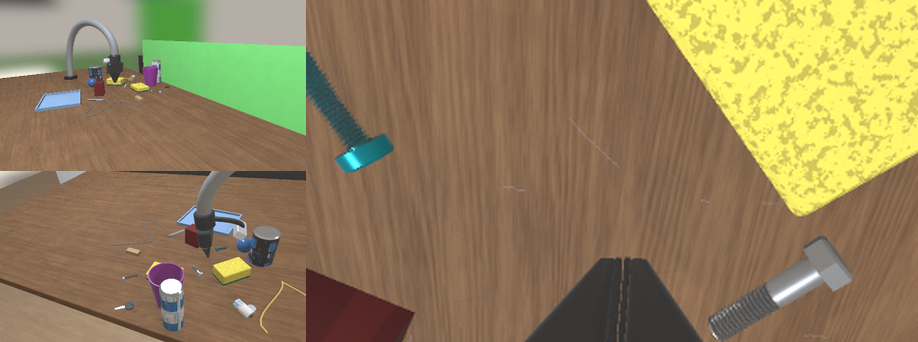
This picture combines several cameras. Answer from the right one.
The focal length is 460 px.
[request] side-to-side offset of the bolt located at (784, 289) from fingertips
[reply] 0.05 metres right to line up with the bolt located at (784, 289).
